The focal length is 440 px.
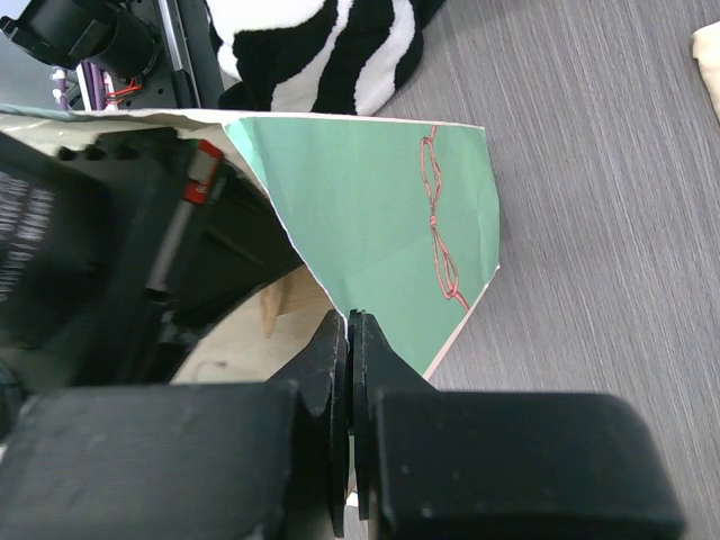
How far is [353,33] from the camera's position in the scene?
349 millimetres

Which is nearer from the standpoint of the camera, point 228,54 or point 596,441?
point 596,441

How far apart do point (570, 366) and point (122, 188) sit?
0.379 meters

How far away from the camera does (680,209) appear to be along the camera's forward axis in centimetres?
36.5

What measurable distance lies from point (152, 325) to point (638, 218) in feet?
1.271

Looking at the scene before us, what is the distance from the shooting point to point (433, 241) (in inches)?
9.24

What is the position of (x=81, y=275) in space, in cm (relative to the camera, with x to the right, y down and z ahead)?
(-7.6, 0.2, 11.8)

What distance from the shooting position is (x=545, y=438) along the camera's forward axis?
0.032 meters

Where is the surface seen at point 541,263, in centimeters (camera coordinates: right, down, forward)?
(16.0, -0.5, 39.0)

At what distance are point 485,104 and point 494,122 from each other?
0.73 inches

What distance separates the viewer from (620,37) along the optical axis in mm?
371

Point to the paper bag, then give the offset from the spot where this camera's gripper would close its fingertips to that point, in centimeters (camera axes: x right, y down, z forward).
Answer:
[395,191], offset (1.8, -5.2, 4.4)

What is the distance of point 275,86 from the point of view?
366mm

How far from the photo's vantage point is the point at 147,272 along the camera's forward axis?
0.411 feet

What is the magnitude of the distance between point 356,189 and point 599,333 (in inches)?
12.38

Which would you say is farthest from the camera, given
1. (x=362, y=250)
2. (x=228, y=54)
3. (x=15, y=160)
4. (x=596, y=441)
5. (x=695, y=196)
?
(x=228, y=54)

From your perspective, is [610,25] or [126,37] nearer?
[610,25]

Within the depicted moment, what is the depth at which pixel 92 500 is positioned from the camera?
0.030m
